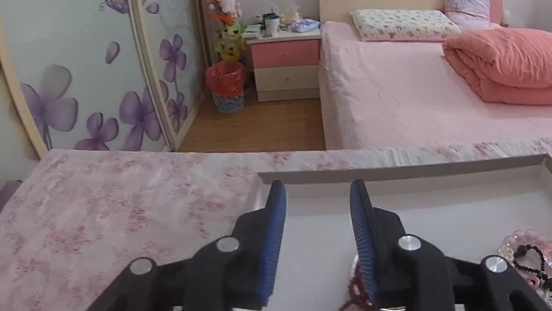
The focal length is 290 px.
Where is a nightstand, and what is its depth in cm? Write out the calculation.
Location: (286, 60)
Endpoints: (283, 30), (288, 99)
Size in the image = √((288 − 283)² + (99 − 30)²) = 69 px
Physical size ≈ 45.7 cm
Distance = focal length × physical size / size in the image = 290 × 45.7 / 69 = 192.1 cm
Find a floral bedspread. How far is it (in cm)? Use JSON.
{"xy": [88, 212], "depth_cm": 24.6}
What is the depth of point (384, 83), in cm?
119.0
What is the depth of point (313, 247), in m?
0.227
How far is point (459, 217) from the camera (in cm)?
24.1
